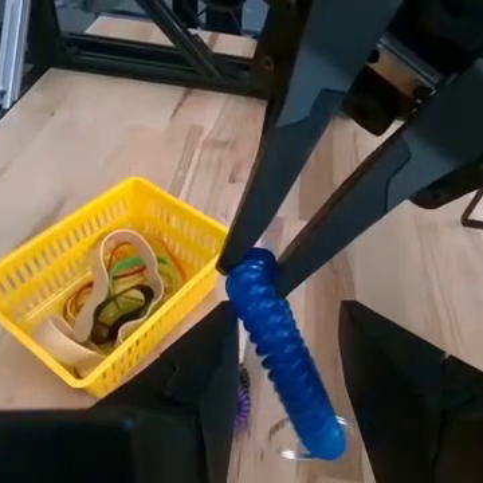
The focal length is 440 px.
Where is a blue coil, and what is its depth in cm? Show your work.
Position in the image: (263, 309)
Edge pixels: (244, 259), (323, 457)
Size in the image = sqrt((323 - 244)^2 + (457 - 259)^2) = 213 px
Actual size: about 4.8 cm
Depth = focal length * actual size / size in the image = 440 * 4.8 / 213 = 9.9 cm
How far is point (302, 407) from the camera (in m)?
0.09
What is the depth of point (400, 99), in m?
0.14
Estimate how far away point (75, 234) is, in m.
0.33
